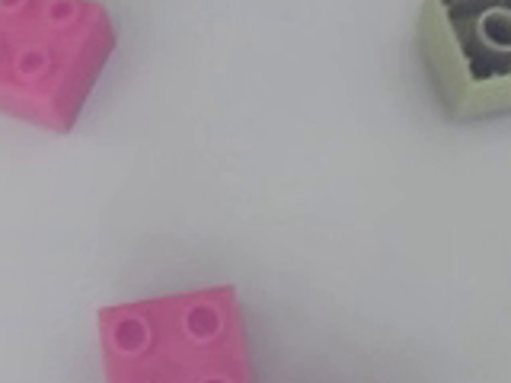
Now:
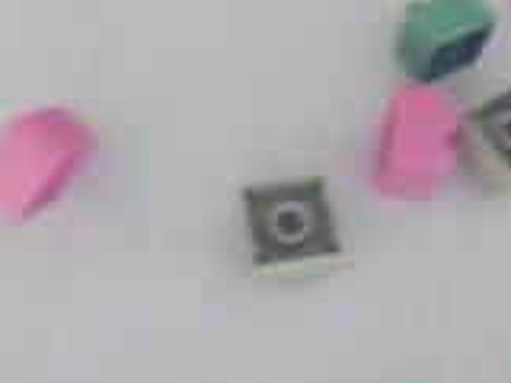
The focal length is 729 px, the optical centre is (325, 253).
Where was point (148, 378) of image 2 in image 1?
[330, 251]
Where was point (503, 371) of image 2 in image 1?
out of view
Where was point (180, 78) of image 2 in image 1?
out of view
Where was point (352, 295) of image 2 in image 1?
out of view
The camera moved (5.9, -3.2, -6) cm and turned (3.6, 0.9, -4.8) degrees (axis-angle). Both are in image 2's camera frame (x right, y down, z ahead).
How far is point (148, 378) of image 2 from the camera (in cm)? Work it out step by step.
Same point in image 1: (330, 251)
Lens distortion: too large to triangulate
Estimated depth ≈ 24.3 cm
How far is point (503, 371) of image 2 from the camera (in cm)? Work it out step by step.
Same point in image 1: out of view, so can't triangulate
Estimated depth ≈ 25.6 cm
